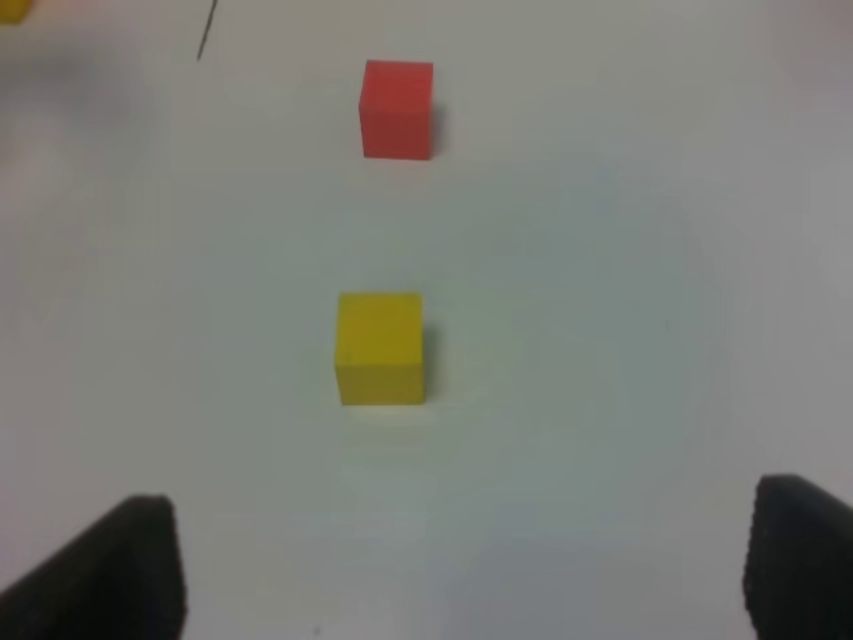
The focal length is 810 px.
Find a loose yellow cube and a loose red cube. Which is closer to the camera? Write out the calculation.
Loose yellow cube: at (379, 346), depth: about 35.4 cm
Loose red cube: at (399, 108), depth: about 45.1 cm
Depths: 35.4 < 45.1
Closer: loose yellow cube
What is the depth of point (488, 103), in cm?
51.2
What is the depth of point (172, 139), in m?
0.488
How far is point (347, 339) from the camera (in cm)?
35.6
